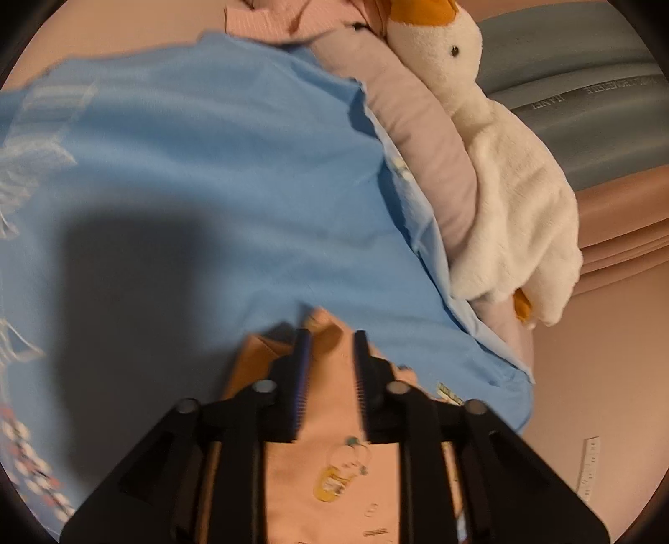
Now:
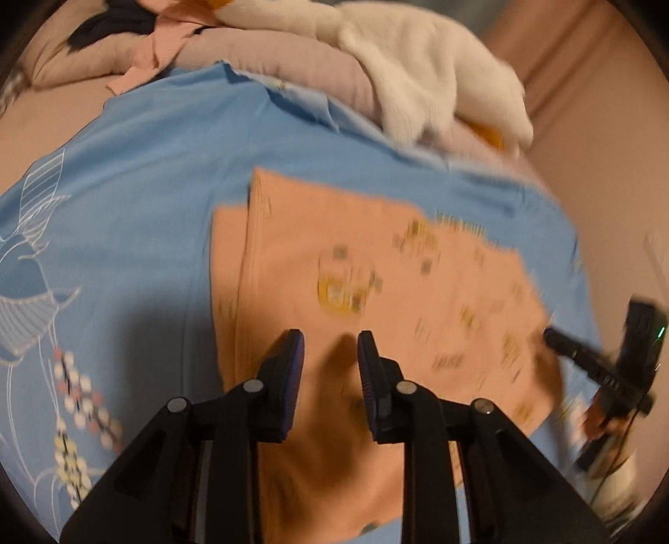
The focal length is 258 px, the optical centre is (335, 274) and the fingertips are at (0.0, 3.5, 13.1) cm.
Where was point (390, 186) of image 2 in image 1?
[425, 349]
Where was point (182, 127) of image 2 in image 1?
[271, 157]
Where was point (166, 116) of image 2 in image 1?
[258, 128]
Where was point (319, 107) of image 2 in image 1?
[418, 220]
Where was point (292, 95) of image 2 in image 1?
[403, 186]
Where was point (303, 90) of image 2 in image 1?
[417, 189]
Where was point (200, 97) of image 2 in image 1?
[311, 122]
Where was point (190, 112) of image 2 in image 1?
[289, 142]
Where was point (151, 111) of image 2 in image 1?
[244, 100]
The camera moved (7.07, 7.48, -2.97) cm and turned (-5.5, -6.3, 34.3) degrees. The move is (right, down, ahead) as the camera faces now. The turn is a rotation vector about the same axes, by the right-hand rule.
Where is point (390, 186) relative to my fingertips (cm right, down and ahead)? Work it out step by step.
Match in image 1: (425, 349)
Lens distortion: small
Without the rotation = (425, 349) rotated by (5.5, 6.3, -34.3) degrees = (476, 253)
Disparity in x = 476 − 390 = 86 px
Pixels from centre = 476 − 335 = 141 px
Depth = (focal length × move right − pixels from centre × move ahead) ÷ disparity = (258 × 7.07 − 141 × (-2.97)) ÷ 86 = (1824.06 − (-418.77)) ÷ 86 = 2242.83 ÷ 86 = 26.1 cm
Right of the camera ≈ 5.9 cm
Down from the camera ≈ -9.5 cm
Offset = (right, down, depth) − fingertips = (5.9, -9.5, 26.1) − (0.0, 3.5, 13.1) = (5.9, -13.0, 13.0) cm
Would the fingertips close on that exact spot? no
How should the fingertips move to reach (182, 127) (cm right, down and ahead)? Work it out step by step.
Match in image 1: (271, 157)
Lens distortion: too large to triangulate
Depth by eye ≈ 16.5 cm
Right of the camera ≈ -13.1 cm
Down from the camera ≈ -12.7 cm
Offset = (right, down, depth) − fingertips = (-13.1, -12.7, 16.5) − (0.0, 3.5, 13.1) = (-13.1, -16.2, 3.4) cm
Would the fingertips close on that exact spot? no
